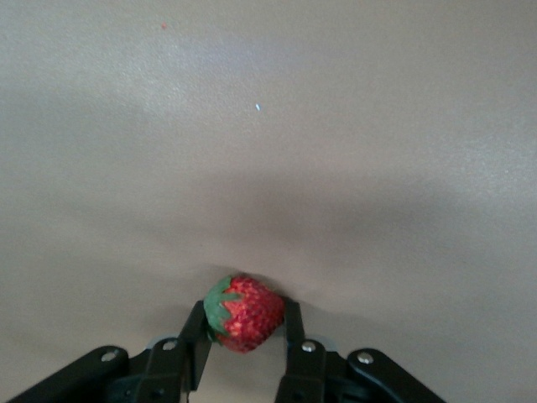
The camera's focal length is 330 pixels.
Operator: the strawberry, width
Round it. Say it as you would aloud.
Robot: Three centimetres
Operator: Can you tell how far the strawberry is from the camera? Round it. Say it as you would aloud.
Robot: Fourteen centimetres
